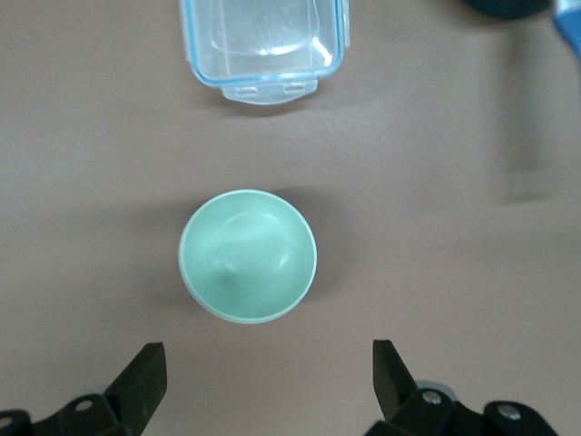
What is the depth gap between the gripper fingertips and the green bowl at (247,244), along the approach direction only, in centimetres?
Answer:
Approximately 22.8 centimetres.
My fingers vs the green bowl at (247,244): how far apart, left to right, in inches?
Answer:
I'd say 1.5 inches to the left.
